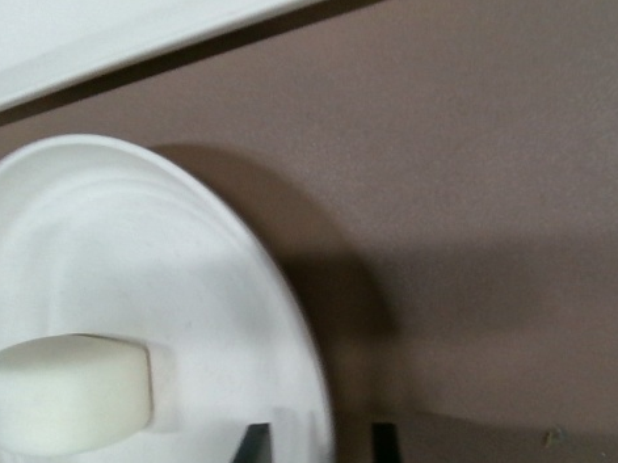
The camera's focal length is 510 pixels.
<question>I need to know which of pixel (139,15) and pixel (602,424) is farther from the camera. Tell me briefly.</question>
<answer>Of the two, pixel (139,15) and pixel (602,424), the farther is pixel (139,15).</answer>
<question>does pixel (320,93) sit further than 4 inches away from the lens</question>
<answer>yes</answer>
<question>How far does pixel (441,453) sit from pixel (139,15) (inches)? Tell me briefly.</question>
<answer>Pixel (139,15) and pixel (441,453) sit about 7.4 inches from each other.</answer>
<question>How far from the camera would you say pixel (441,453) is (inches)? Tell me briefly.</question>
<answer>The distance from the camera to pixel (441,453) is 6.1 inches.</answer>
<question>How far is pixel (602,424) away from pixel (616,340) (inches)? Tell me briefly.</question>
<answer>Pixel (602,424) and pixel (616,340) sit about 1.0 inches from each other.</answer>
